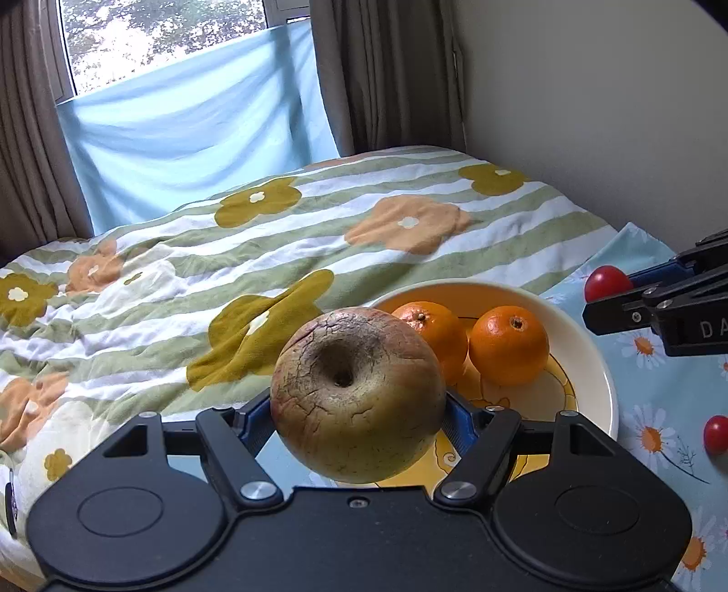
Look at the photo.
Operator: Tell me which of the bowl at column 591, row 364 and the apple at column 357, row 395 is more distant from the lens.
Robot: The bowl
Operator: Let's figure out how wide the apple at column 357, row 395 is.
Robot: 2.5 in
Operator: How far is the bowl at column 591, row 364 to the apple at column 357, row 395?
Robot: 7.3 in
